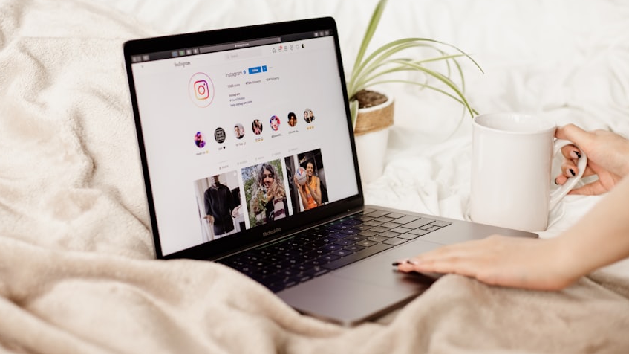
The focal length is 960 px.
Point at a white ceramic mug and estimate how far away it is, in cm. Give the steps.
Position in the image: (516, 171)
Edges: (513, 113), (519, 229)
Span in the image = √((519 - 513)² + (229 - 113)²) = 116 px
True span ≈ 11.4 cm
Depth = focal length × true span / span in the image = 960 × 11.4 / 116 = 94.3 cm
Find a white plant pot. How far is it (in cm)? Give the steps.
Position in the image: (373, 138)
Edges: (366, 182), (378, 105)
Span in the image = √((378 - 366)² + (182 - 105)²) = 78 px
True span ≈ 9.1 cm
Depth = focal length × true span / span in the image = 960 × 9.1 / 78 = 112.0 cm
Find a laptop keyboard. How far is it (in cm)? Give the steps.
Position in the image: (328, 247)
Edges: (221, 262), (448, 222)
Span in the image = √((448 - 221)² + (262 - 222)²) = 230 px
True span ≈ 21.2 cm
Depth = focal length × true span / span in the image = 960 × 21.2 / 230 = 88.5 cm
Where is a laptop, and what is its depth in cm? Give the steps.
Position in the image: (272, 169)
Edges: (147, 41), (402, 303)
Span in the image = √((402 - 147)² + (303 - 41)²) = 366 px
True span ≈ 34.4 cm
Depth = focal length × true span / span in the image = 960 × 34.4 / 366 = 90.2 cm
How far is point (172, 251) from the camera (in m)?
0.85
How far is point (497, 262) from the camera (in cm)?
76.5
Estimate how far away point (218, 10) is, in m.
1.31
